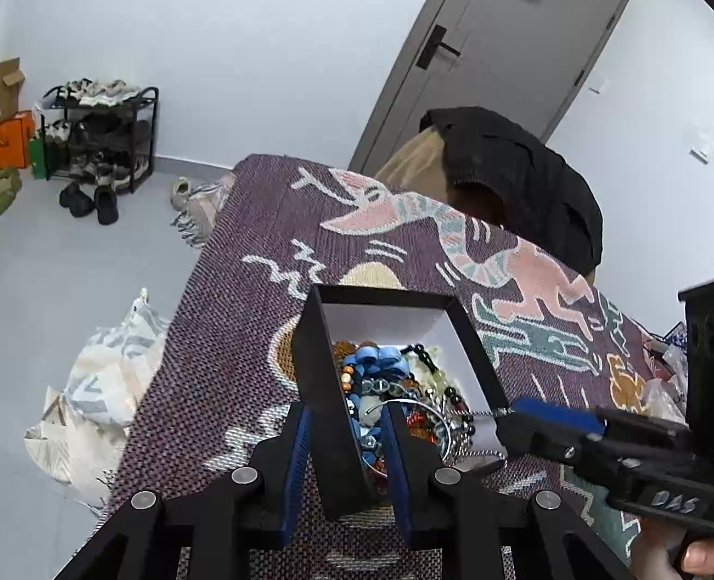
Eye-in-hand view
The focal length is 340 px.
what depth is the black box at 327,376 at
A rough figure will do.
~16 cm
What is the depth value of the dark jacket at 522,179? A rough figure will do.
~59 cm
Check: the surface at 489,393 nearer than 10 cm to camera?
no
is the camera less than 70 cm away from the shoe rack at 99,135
no
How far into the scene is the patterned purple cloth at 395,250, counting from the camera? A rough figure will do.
~35 cm
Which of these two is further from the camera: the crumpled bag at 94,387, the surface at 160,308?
the surface at 160,308
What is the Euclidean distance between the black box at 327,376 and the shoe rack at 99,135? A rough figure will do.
~169 cm
